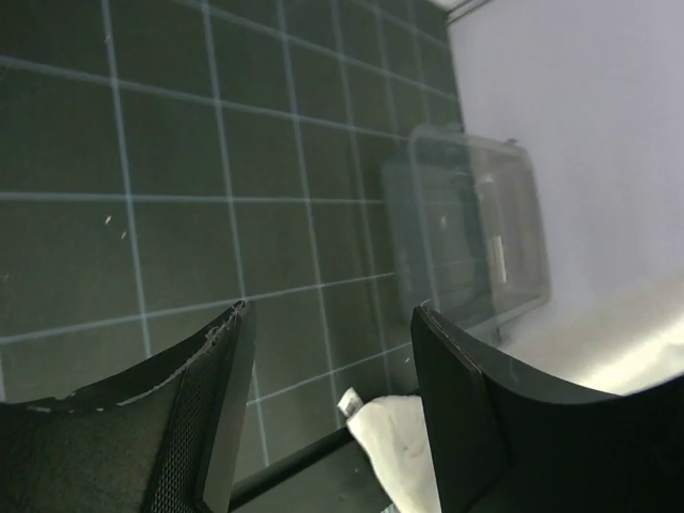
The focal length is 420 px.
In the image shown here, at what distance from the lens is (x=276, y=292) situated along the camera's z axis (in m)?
0.478

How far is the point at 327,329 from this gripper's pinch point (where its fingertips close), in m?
0.382

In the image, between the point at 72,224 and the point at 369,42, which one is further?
the point at 369,42

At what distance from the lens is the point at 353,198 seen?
58.9cm

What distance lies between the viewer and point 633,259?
0.743m

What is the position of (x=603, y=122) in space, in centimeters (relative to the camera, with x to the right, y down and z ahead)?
(47.0, -24.6, 74.9)

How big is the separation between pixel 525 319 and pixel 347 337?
0.517 meters

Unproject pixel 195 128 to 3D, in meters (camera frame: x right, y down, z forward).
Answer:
(-0.153, -0.135, 0.432)

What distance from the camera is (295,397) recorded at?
478 mm

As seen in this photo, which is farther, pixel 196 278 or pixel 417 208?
pixel 417 208

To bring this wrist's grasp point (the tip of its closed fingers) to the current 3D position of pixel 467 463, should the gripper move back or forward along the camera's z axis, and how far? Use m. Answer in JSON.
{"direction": "back", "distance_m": 0.066}

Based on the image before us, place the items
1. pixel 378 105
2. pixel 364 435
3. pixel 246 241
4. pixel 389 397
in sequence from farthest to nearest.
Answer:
pixel 378 105
pixel 389 397
pixel 364 435
pixel 246 241

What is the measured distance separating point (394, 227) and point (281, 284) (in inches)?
8.41

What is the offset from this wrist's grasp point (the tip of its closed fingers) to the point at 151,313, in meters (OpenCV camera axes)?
(-0.171, 0.031, 0.230)

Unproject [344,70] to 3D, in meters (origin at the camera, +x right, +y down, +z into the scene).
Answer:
(0.002, -0.277, 0.612)

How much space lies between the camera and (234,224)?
45.1 centimetres

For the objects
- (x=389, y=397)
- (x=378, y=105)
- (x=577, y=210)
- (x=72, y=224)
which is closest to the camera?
(x=72, y=224)

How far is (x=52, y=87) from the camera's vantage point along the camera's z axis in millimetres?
346

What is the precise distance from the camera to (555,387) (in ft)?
0.229

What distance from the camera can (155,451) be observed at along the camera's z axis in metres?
0.065

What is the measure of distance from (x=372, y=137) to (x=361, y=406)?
0.388 meters

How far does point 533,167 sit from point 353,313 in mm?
532

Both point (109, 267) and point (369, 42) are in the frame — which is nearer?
point (109, 267)

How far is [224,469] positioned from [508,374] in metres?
0.071

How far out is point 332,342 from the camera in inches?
20.79

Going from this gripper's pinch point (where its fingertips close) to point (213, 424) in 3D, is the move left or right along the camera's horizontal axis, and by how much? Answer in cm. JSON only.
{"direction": "left", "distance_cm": 2.6}
